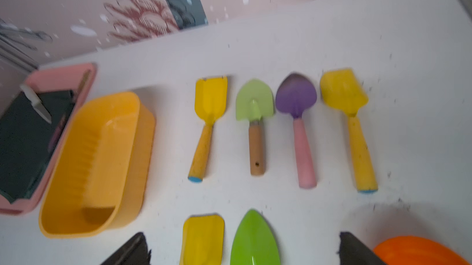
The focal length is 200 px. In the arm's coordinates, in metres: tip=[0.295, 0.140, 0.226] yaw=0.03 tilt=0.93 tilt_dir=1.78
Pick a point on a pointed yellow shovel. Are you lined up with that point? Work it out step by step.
Pointed yellow shovel: at (204, 228)
Spot straight below the gripper: (274, 236)
Gap right in the picture: about -0.105 m
Gap up in the picture: about 0.008 m
Picture right, in the arm's axes = (cos(yaw), sin(yaw)) = (cos(0.03), sin(0.03)) = (1.000, 0.030)
Picture up, in the arm's axes = (-sin(yaw), cos(yaw)) = (-0.030, 1.000)
Move = gap right * picture right + gap up * picture up = -0.105 * (1.000, 0.030) + 0.008 * (-0.030, 1.000) = (-0.105, 0.005) m
New position = tip + move = (0.295, 0.140) + (-0.105, 0.005) = (0.190, 0.145) m
Distance to move = sqrt((-0.105)^2 + 0.005^2) = 0.105 m
Lined up (within 0.02 m)? 0.105 >= 0.02, so no
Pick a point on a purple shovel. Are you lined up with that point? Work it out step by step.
Purple shovel: at (295, 97)
Spot straight below the gripper: (274, 236)
Gap right in the picture: about 0.050 m
Gap up in the picture: about 0.203 m
Picture right, in the arm's axes = (cos(yaw), sin(yaw)) = (cos(0.03), sin(0.03)) = (1.000, 0.030)
Picture up, in the arm's axes = (-sin(yaw), cos(yaw)) = (-0.030, 1.000)
Move = gap right * picture right + gap up * picture up = 0.050 * (1.000, 0.030) + 0.203 * (-0.030, 1.000) = (0.044, 0.205) m
New position = tip + move = (0.295, 0.140) + (0.044, 0.205) = (0.339, 0.345) m
Distance to move = sqrt(0.044^2 + 0.205^2) = 0.210 m
Lined up (within 0.02 m)? 0.210 >= 0.02, so no
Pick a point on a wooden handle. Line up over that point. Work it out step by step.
Wooden handle: at (365, 179)
Spot straight below the gripper: (274, 236)
Gap right in the picture: about 0.127 m
Gap up in the picture: about 0.067 m
Picture right, in the arm's axes = (cos(yaw), sin(yaw)) = (cos(0.03), sin(0.03)) = (1.000, 0.030)
Picture up, in the arm's axes = (-sin(yaw), cos(yaw)) = (-0.030, 1.000)
Move = gap right * picture right + gap up * picture up = 0.127 * (1.000, 0.030) + 0.067 * (-0.030, 1.000) = (0.125, 0.071) m
New position = tip + move = (0.295, 0.140) + (0.125, 0.071) = (0.420, 0.211) m
Distance to move = sqrt(0.125^2 + 0.071^2) = 0.144 m
Already lined up (within 0.02 m)? 0.144 >= 0.02, so no
